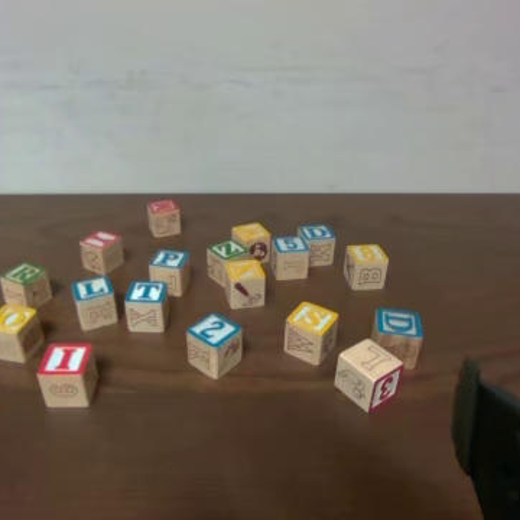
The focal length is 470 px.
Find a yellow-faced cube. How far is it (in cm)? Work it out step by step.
Location: (309, 340)
Endpoints: (300, 359), (321, 307)
Span in pixels = sqrt((321 - 300)^2 + (359 - 307)^2) = 56 px
True span: about 4.2 cm
Distance = focal length * true span / span in pixels = 470 * 4.2 / 56 = 35.2 cm
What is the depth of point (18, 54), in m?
0.548
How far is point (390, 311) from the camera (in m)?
0.351
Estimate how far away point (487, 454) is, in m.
0.086
